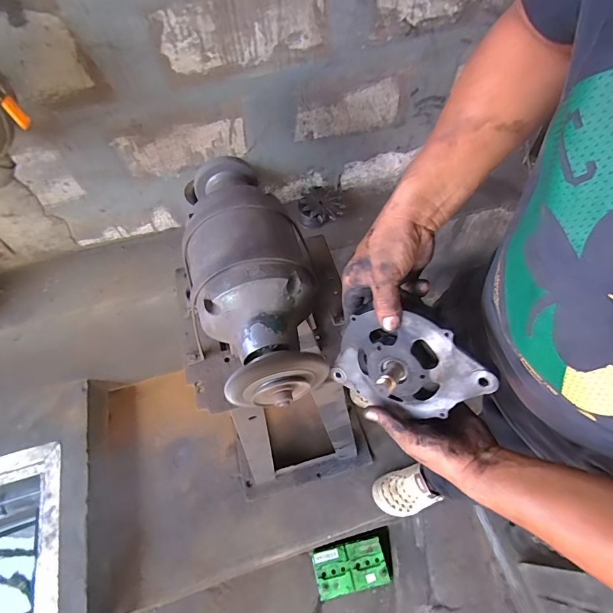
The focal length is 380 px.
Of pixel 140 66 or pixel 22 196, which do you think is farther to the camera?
pixel 22 196

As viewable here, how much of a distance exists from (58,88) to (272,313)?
26.32 inches

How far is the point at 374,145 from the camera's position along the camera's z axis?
1065 mm

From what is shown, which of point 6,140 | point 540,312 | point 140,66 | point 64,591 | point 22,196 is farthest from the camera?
point 64,591

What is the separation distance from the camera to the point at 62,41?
26.85 inches

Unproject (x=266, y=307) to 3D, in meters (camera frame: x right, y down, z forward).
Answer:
(-0.049, 0.001, 0.470)

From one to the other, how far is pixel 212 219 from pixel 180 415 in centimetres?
101.7

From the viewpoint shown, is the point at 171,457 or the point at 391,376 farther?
the point at 171,457

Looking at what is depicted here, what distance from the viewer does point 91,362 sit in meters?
1.231

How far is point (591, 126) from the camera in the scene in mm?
230

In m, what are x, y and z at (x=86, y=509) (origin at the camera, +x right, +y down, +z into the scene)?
(-0.632, 0.583, 1.100)

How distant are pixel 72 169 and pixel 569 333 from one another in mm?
1006

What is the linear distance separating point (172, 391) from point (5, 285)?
617 millimetres

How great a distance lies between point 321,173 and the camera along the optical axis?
1.090 metres

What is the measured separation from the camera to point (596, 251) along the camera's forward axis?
0.849 feet

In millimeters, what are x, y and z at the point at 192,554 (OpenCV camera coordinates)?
(-337, 729, 1130)

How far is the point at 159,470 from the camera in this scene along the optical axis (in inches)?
48.12

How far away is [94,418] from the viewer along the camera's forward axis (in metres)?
1.290

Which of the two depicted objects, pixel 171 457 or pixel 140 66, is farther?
pixel 171 457

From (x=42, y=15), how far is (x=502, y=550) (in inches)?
64.63

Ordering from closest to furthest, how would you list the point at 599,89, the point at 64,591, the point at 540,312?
the point at 599,89 < the point at 540,312 < the point at 64,591

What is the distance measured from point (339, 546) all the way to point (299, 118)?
1.616 meters

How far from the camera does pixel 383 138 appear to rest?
3.462 ft
